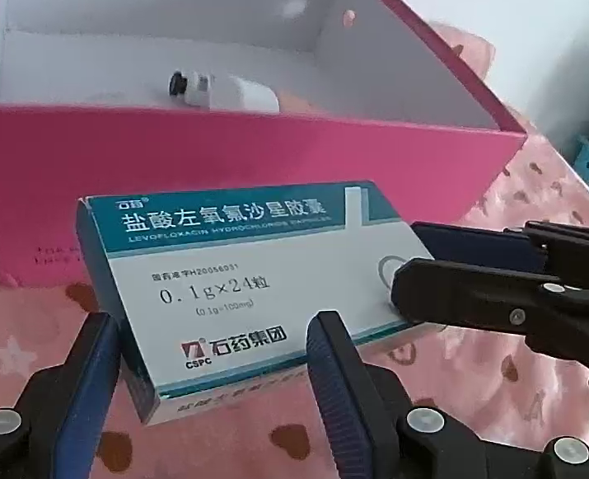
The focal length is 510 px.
**Tell me how far into the scene the spot at (103, 65) sits, measured from the camera. (in centimetres) Leave out the unit.**
34.1

**If you measured from the camera, how much farther would the spot at (455, 54) be than the spot at (456, 143) (centimetres)? Leave out the unit.**
7.2

**How far is the spot at (492, 190) beyond the spot at (100, 129) as seen from the camera (centimetres)? Leave out the unit.**
26.9

**Estimate the camera's range to the spot at (26, 157). (in centimetres) Leave out the unit.**
15.8

